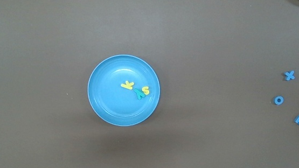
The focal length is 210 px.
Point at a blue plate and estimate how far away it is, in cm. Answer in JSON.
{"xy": [107, 104], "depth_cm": 59.1}
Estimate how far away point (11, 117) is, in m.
0.604
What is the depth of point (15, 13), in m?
0.561
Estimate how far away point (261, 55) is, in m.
0.578
